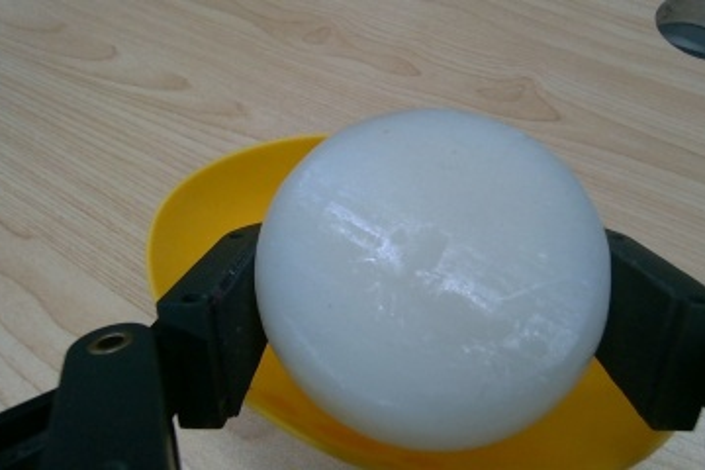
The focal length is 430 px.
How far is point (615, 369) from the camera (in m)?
0.08
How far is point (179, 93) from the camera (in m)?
0.20
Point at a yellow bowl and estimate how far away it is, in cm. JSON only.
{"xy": [190, 220], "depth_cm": 10.6}
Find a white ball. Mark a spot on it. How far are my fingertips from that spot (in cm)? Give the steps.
Where the fingertips would meet: at (418, 259), depth ≈ 11.2 cm
White ball: at (433, 265), depth ≈ 7.0 cm
Ahead = object depth − fingertip depth = 7.0 − 11.2 = -4.2 cm
Right of the fingertips ≈ -0.1 cm
Down from the fingertips ≈ -0.2 cm
Total distance = √(ahead² + right² + down²) = √((-4.2)² + (-0.1)² + (-0.2)²) = 4.2 cm
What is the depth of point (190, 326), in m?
0.07
